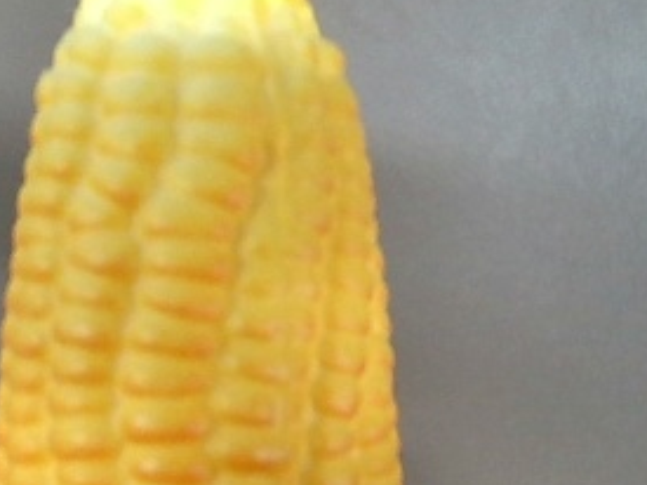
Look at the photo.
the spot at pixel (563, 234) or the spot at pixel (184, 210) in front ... The spot at pixel (184, 210)
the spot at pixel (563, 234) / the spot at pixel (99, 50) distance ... 6 in
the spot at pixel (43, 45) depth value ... 9 in
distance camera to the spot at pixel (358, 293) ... 4 in
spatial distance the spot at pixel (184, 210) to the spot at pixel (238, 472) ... 1 in
